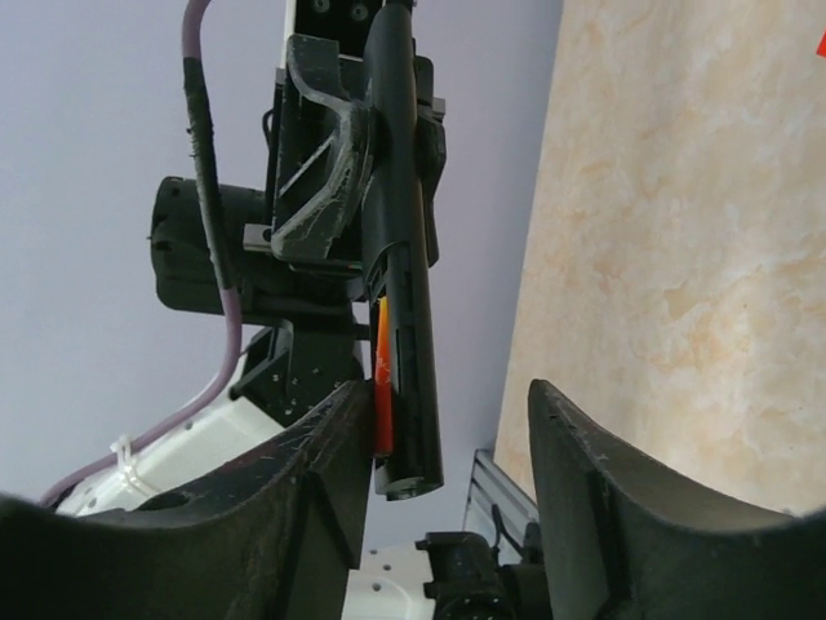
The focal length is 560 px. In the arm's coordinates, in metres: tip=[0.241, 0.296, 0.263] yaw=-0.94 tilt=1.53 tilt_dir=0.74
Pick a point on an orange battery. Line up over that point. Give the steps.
Orange battery: pixel (382, 375)
Where the gripper would land: right of the image
Error right in the image ≈ 0.004 m
Error up in the image ≈ 0.000 m
Image right, in the arm's axes = (cos(yaw), sin(yaw)) = (cos(-0.94), sin(-0.94)) = (0.590, -0.808)
Image up, in the arm's axes = (-sin(yaw), cos(yaw)) = (0.808, 0.590)
Move = error right × image right + error up × image up = 0.004 × (0.590, -0.808) + 0.000 × (0.808, 0.590) = (0.002, -0.003) m
Target = tip + move = (0.241, 0.296) + (0.002, -0.003) = (0.243, 0.293) m
Distance to move = √(0.002² + (-0.003)²) = 0.004 m
Lined up to begin with (within 0.02 m)? 0.004 < 0.02, so yes
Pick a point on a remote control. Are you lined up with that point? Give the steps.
Remote control: pixel (402, 194)
Where the gripper would land: right of the image
Error right in the image ≈ 0.020 m, ignoring height (the point only appears left of the landing spot because of the viewpoint)
Error up in the image ≈ 0.046 m
Image right, in the arm's axes = (cos(yaw), sin(yaw)) = (cos(-0.94), sin(-0.94)) = (0.590, -0.808)
Image up, in the arm's axes = (-sin(yaw), cos(yaw)) = (0.808, 0.590)
Move = error right × image right + error up × image up = 0.020 × (0.590, -0.808) + 0.046 × (0.808, 0.590) = (0.049, 0.011) m
Target = tip + move = (0.241, 0.296) + (0.049, 0.011) = (0.290, 0.307) m
Distance to move = √(0.049² + 0.011²) = 0.050 m
Lined up (within 0.02 m)? 0.050 ≥ 0.02, so no
